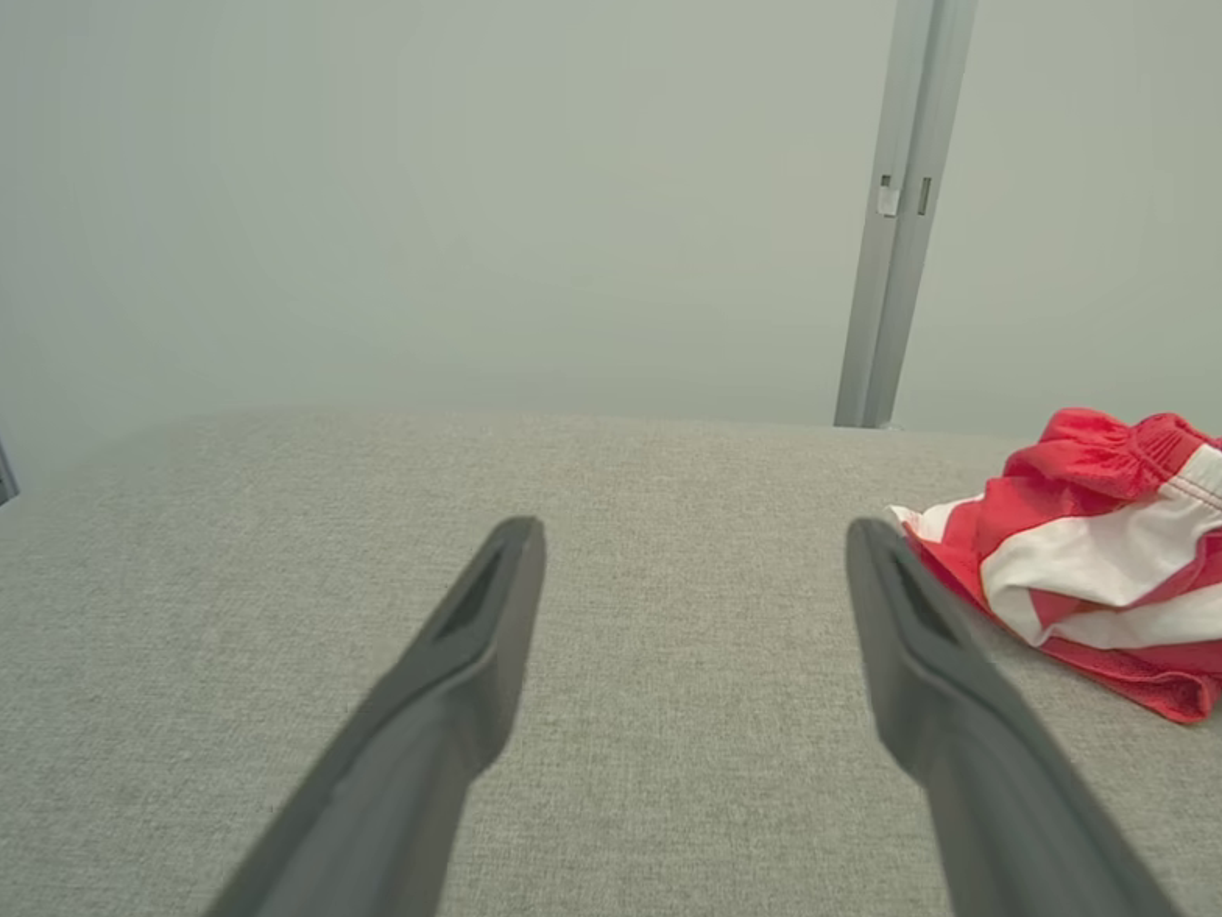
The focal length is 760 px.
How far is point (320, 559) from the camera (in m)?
0.35
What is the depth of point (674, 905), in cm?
21.9
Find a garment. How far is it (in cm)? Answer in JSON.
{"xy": [1180, 559], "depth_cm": 26.5}
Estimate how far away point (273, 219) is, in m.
0.76
